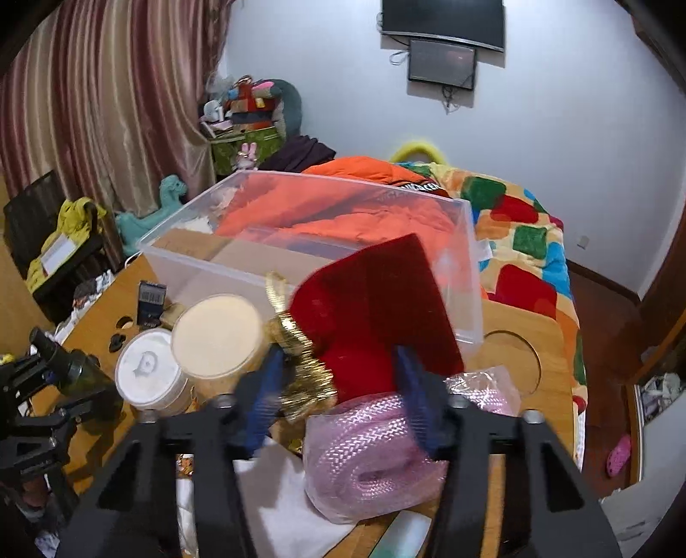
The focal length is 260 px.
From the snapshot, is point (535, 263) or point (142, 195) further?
point (142, 195)

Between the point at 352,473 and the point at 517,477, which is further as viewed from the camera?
the point at 352,473

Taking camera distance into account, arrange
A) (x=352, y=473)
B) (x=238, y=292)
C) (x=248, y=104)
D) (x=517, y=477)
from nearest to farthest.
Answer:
(x=517, y=477) < (x=352, y=473) < (x=238, y=292) < (x=248, y=104)

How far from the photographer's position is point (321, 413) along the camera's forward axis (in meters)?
0.10

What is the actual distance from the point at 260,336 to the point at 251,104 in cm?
182.0

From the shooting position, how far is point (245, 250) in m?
0.29

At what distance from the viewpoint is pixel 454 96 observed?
1174 millimetres

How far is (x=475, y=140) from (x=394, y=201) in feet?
5.06

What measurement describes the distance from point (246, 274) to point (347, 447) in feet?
0.35

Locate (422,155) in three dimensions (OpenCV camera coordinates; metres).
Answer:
(0.547, -0.831, 1.498)

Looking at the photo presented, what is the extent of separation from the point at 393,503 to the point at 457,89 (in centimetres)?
177.2

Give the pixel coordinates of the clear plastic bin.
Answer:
(300, 223)

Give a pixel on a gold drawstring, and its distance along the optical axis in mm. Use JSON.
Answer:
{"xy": [300, 365], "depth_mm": 109}

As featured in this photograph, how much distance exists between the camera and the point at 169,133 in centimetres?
135.1

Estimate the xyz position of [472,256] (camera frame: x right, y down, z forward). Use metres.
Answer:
(0.088, -0.019, 0.157)

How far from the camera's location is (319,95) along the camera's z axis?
58.79 inches

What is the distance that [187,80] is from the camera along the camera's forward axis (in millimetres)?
1240

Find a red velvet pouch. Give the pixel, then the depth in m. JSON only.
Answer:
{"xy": [377, 301], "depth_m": 0.107}

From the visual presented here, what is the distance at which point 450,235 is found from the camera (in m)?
0.24

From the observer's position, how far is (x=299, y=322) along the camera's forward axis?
0.11 metres
